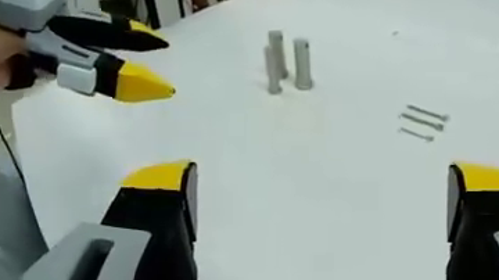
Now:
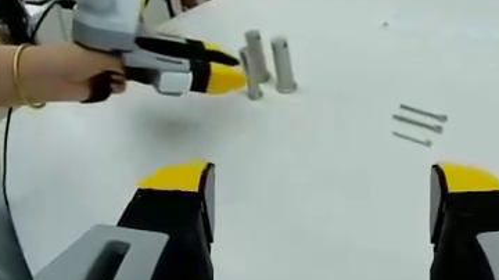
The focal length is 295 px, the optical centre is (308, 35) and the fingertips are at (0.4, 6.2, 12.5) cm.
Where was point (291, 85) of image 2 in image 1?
[309, 82]
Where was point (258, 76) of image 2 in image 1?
[278, 73]
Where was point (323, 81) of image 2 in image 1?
[337, 81]
